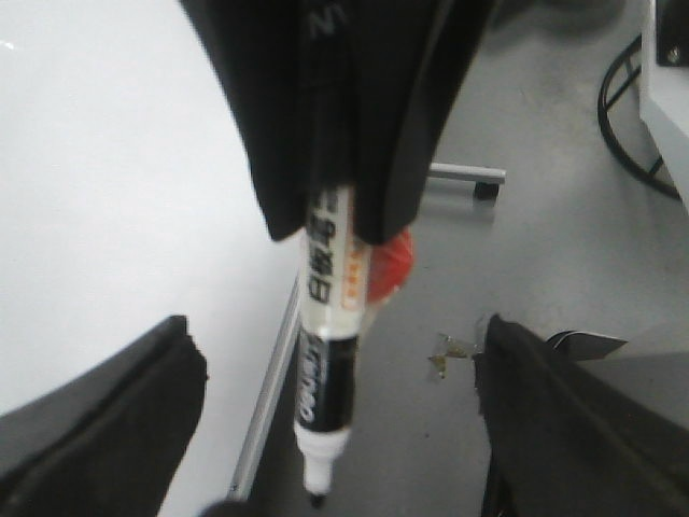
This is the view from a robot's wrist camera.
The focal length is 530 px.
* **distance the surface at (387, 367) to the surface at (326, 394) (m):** 0.976
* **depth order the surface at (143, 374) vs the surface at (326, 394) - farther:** surface at (326, 394)
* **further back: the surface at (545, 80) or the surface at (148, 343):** surface at (545, 80)
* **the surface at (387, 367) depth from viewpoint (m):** 1.073
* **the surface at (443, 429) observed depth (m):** 1.003
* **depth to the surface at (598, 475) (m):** 0.079
